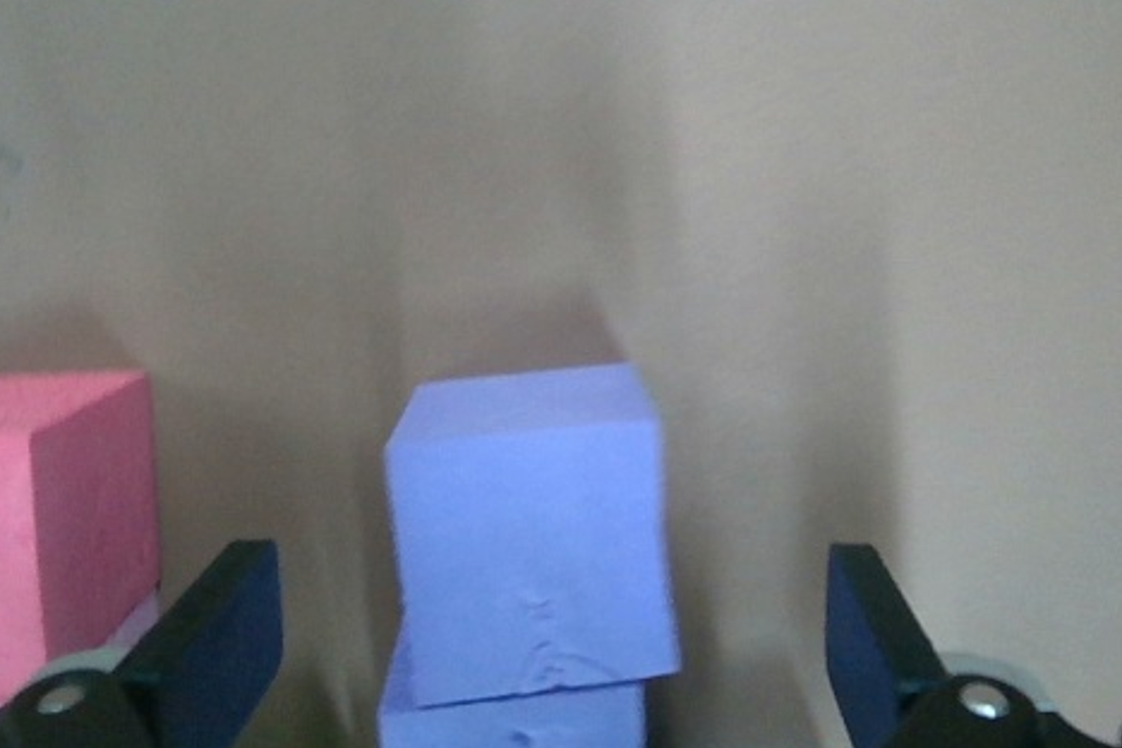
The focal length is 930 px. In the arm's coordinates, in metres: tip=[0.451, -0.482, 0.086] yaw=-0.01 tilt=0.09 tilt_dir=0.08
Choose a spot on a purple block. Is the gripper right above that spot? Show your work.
Purple block: at (526, 475)
Where the gripper would land: (549, 522)
Error right in the picture ≈ -0.005 m
Error up in the picture ≈ 0.011 m
Picture right, in the arm's axes = (cos(yaw), sin(yaw)) = (cos(-0.01), sin(-0.01)) = (1.000, -0.010)
Picture up, in the arm's axes = (-sin(yaw), cos(yaw)) = (0.010, 1.000)
Move = error right × picture right + error up × picture up = -0.005 × (1.000, -0.010) + 0.011 × (0.010, 1.000) = (-0.005, 0.011) m
Goal = tip + move = (0.451, -0.482) + (-0.005, 0.011) = (0.446, -0.471) m
Distance to move = √((-0.005)² + 0.011²) = 0.012 m
Lined up (within 0.02 m)? 0.012 < 0.02, so yes
